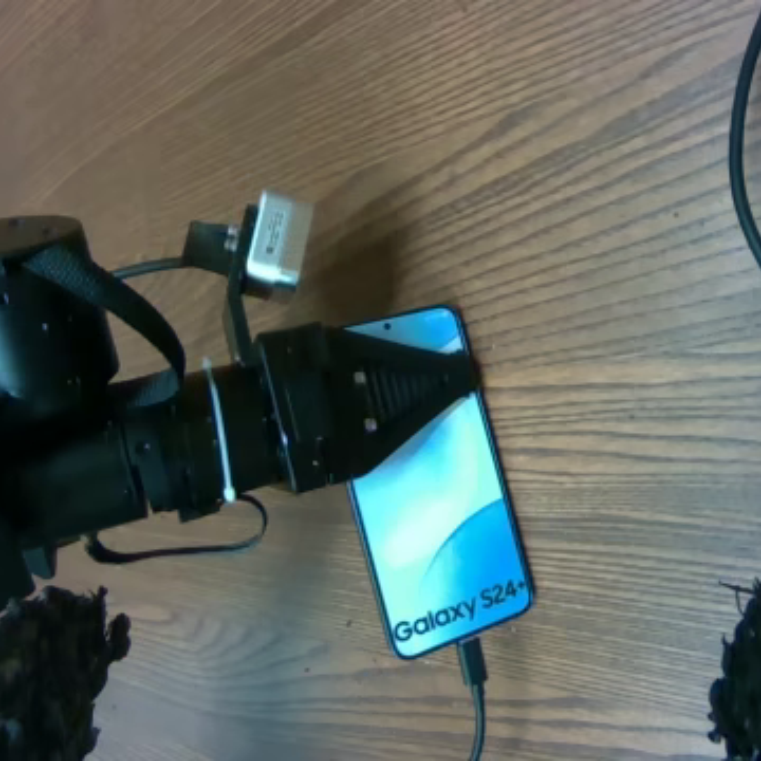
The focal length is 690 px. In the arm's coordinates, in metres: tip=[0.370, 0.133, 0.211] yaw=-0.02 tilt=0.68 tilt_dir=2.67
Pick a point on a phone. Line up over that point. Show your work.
Phone: pixel (438, 527)
Going straight down, the gripper lands at: (755, 398)
Gap right in the image ≈ -0.131 m
Gap up in the image ≈ -0.074 m
Image right, in the arm's axes = (cos(yaw), sin(yaw)) = (cos(-0.02), sin(-0.02)) = (1.000, -0.020)
Image up, in the arm's axes = (-sin(yaw), cos(yaw)) = (0.020, 1.000)
Move = gap right * image right + gap up * image up = -0.131 * (1.000, -0.020) + (-0.074) * (0.020, 1.000) = (-0.132, -0.071) m
Goal = tip + move = (0.370, 0.133) + (-0.132, -0.071) = (0.238, 0.062) m
Length of the move = sqrt((-0.132)^2 + (-0.071)^2) = 0.150 m
Lined up before the move (within 0.02 m)? 0.150 >= 0.02, so no
